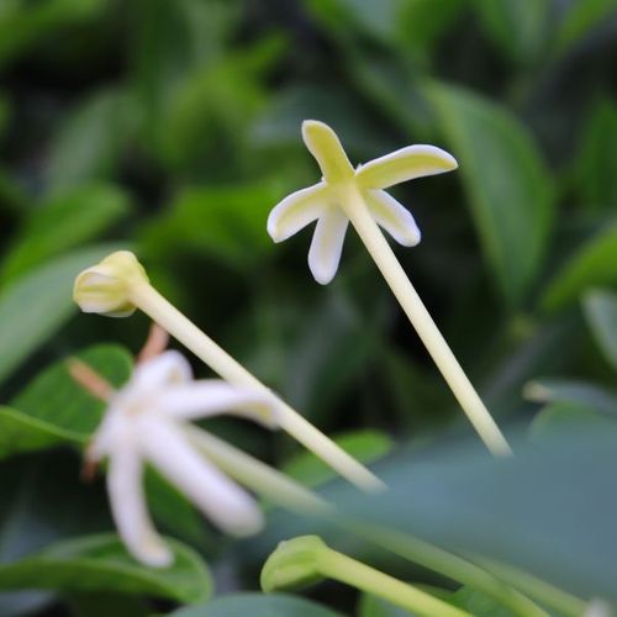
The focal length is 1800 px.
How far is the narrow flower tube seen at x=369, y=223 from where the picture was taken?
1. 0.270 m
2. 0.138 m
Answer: 1.
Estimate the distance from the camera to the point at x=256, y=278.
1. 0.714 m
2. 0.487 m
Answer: 2.
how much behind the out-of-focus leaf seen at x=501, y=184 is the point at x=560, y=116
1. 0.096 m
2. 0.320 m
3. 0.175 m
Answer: 1.
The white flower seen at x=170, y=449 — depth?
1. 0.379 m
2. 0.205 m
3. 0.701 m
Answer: 2.
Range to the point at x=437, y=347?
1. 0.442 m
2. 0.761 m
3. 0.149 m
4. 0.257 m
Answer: 4.
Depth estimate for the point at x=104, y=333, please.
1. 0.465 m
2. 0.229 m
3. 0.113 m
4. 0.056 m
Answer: 1.
